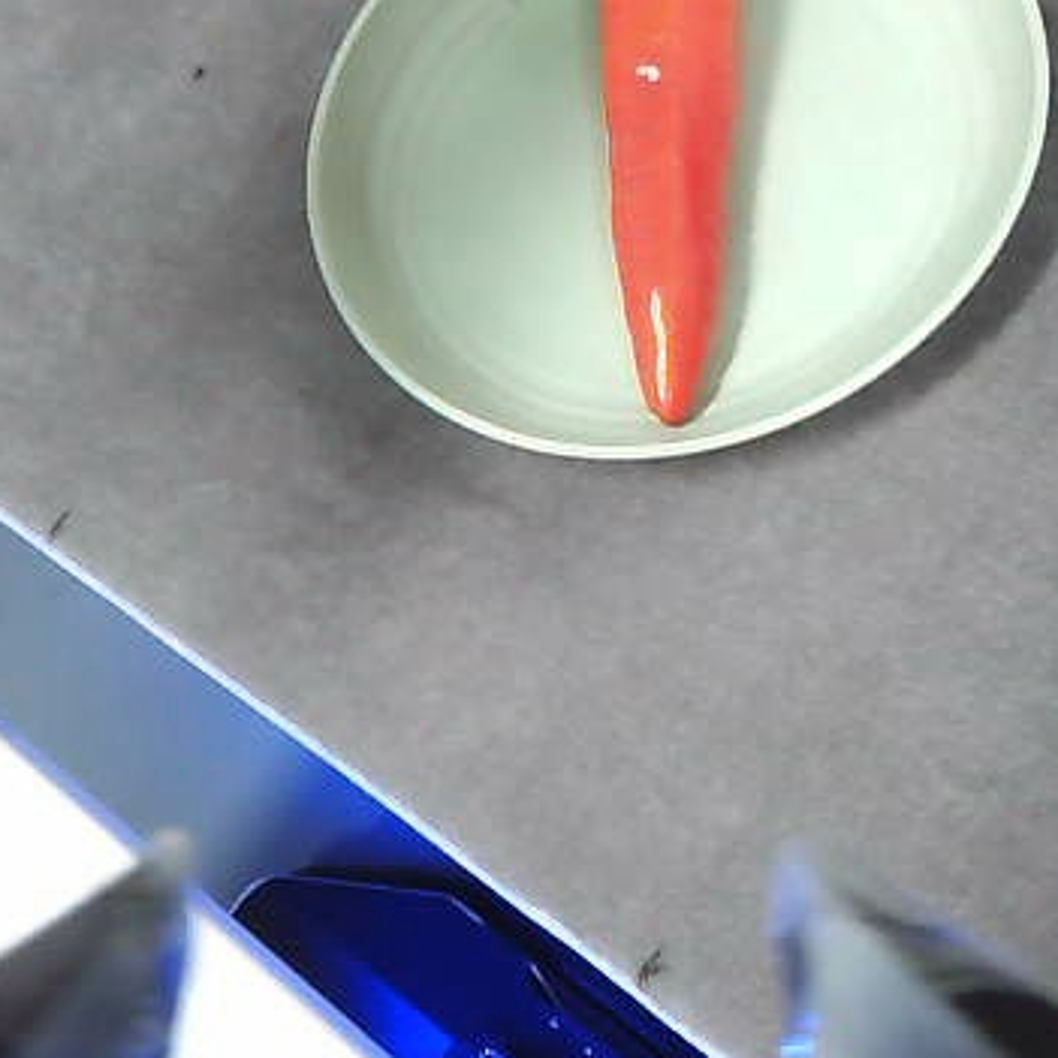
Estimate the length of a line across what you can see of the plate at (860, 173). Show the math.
Actual size ≈ 19.3 cm
Opposite edges: (308, 180), (1032, 180)
Size in pixels = 1032 − 308 = 724 px
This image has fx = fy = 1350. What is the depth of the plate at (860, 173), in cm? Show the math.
Distance from the camera = focal length × actual size / size in pixels = 1350 × 19.3 / 724 = 36.0 cm
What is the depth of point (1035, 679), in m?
0.320
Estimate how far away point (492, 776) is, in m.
0.349
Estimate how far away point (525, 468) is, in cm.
37.2
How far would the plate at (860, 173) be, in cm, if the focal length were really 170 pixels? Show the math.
Distance from the camera = focal length × actual size / size in pixels = 170 × 19.3 / 724 = 4.5 cm
